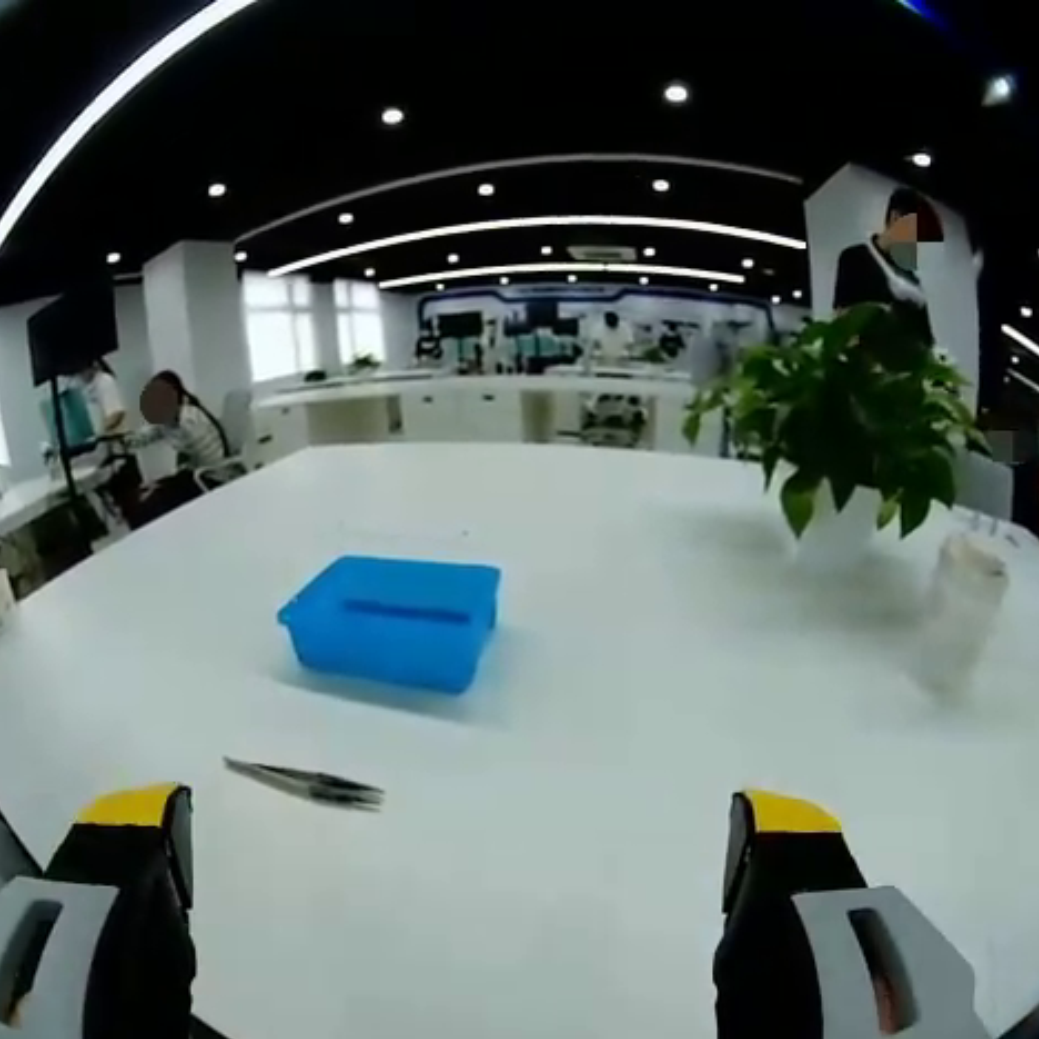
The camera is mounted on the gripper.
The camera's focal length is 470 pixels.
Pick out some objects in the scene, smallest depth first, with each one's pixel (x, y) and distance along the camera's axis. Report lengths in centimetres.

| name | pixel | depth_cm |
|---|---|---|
| metal tweezers | [323, 789] | 27.1 |
| blue plastic box | [405, 622] | 44.0 |
| gray chair | [236, 405] | 211.0 |
| black monitor | [540, 314] | 497.9 |
| black monitor | [458, 325] | 512.1 |

